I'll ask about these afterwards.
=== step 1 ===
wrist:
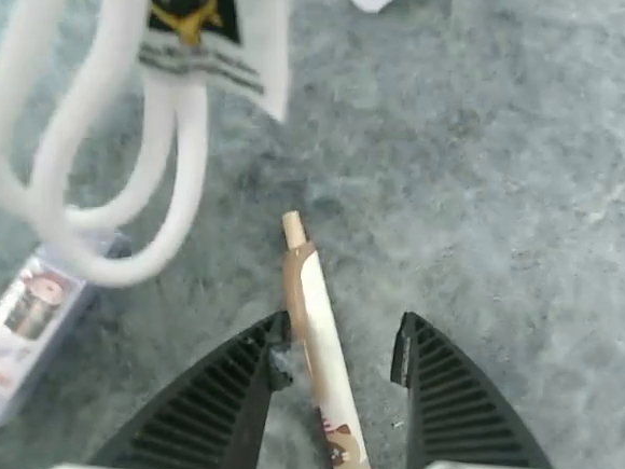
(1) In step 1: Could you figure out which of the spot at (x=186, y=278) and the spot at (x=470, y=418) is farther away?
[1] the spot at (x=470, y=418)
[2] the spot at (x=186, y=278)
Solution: 2
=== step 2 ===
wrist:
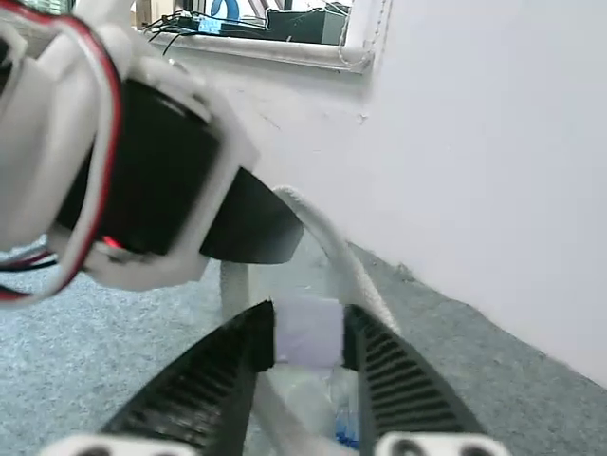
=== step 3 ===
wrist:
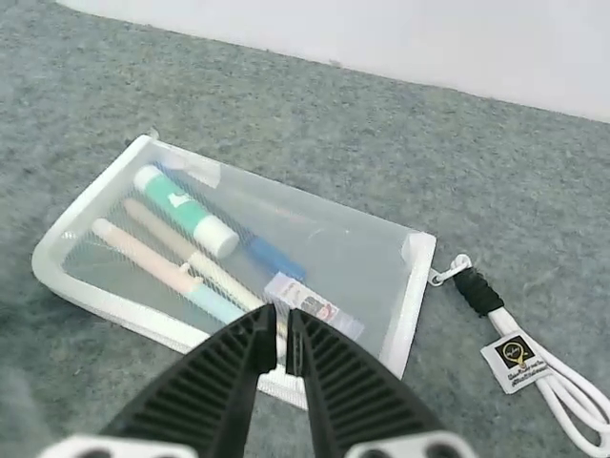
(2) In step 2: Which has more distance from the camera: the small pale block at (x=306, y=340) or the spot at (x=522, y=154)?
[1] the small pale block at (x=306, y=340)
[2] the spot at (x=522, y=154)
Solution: 2
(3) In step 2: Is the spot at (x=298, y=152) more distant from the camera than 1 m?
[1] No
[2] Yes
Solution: 1
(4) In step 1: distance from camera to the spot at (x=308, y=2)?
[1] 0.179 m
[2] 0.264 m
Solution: 1
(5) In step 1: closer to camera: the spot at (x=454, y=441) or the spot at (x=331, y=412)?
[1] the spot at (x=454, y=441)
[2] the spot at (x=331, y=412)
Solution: 1
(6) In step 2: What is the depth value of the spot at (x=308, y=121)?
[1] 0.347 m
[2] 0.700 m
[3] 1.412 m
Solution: 2
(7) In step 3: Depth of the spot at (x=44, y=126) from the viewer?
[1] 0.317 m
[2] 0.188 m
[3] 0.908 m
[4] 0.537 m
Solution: 1
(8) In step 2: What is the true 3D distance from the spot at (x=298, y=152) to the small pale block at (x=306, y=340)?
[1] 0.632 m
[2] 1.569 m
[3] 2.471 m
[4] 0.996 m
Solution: 1
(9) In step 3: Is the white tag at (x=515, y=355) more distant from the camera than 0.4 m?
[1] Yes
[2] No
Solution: 2
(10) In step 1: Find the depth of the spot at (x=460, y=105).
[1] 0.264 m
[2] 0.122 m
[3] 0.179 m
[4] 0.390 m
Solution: 3
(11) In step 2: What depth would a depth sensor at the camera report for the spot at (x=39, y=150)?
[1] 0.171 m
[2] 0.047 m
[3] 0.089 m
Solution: 3
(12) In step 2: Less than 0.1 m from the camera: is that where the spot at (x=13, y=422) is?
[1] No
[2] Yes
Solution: 1
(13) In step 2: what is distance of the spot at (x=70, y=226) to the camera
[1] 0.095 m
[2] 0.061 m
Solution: 1
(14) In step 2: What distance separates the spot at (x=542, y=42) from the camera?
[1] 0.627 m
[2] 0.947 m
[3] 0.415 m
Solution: 3
